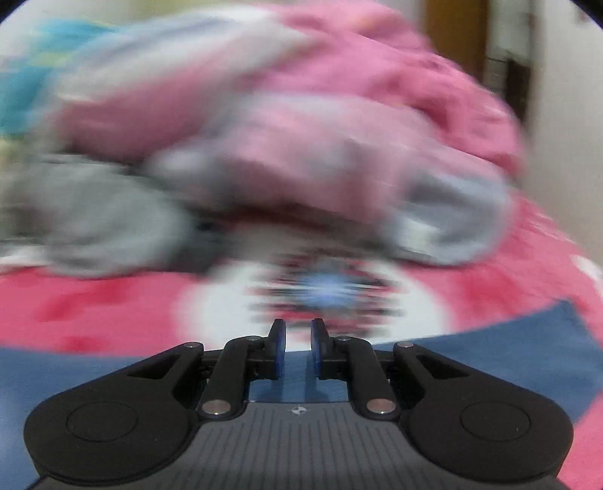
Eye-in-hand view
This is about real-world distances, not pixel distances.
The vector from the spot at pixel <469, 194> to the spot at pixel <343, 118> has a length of 19.5 centimetres.
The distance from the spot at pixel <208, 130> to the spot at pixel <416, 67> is 49.9 centimetres.
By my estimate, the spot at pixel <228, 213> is 32.8 centimetres from the camera.
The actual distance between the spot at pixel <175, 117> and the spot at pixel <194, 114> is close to 2.7 centimetres.
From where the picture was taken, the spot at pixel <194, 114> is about 33.3 centimetres away.
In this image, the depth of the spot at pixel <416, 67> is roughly 50.1 centimetres.
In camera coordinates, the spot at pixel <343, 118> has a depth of 24.8 centimetres.
